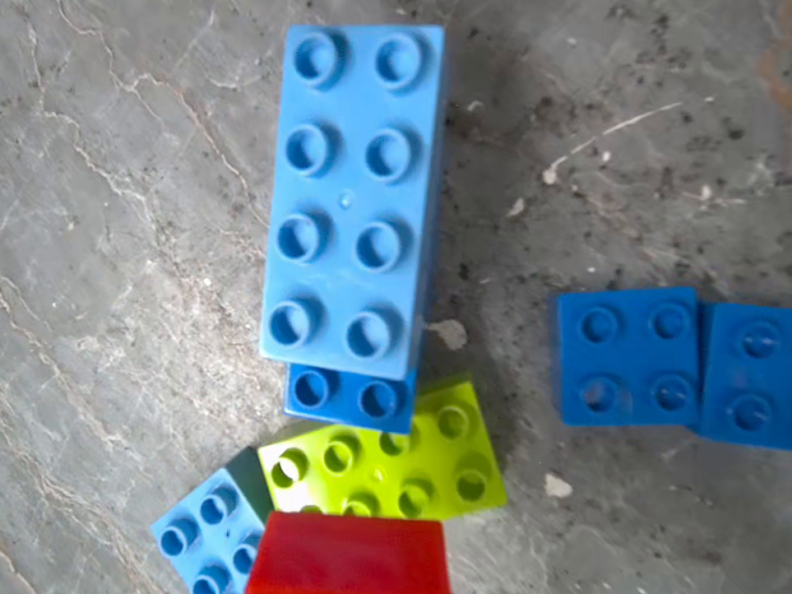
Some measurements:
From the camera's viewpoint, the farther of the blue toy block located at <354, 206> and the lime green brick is the lime green brick.
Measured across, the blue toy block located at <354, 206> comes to 3.3 centimeters.
